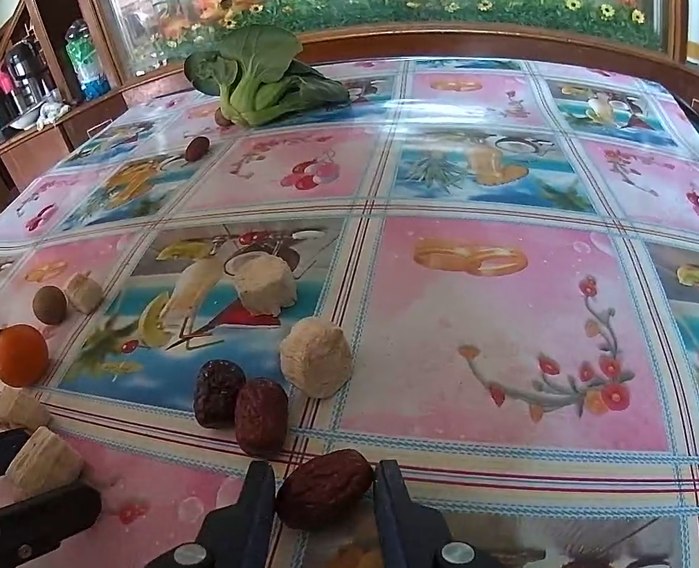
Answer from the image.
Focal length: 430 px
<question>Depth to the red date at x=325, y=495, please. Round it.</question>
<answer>11 cm</answer>
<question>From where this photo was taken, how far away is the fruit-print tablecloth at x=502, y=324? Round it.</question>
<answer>16 cm</answer>
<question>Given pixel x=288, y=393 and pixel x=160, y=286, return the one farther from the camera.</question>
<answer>pixel x=160, y=286</answer>
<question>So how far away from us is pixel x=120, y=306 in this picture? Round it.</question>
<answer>21 cm</answer>
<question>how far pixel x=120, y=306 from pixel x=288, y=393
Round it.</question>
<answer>12 cm</answer>
